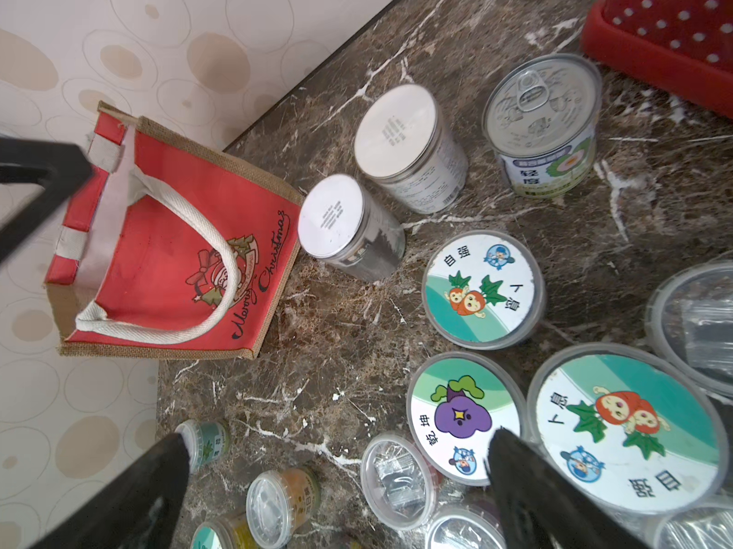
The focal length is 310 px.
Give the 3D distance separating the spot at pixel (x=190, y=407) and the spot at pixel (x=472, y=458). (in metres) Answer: approx 0.546 m
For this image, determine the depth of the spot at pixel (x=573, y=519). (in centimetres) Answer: Close to 6.7 cm.
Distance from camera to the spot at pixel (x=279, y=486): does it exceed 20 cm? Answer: yes
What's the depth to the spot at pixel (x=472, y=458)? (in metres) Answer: It's about 0.221 m away.
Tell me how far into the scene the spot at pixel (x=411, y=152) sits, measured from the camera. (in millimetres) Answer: Looks like 271 mm.
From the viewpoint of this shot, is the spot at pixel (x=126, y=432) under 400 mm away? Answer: no
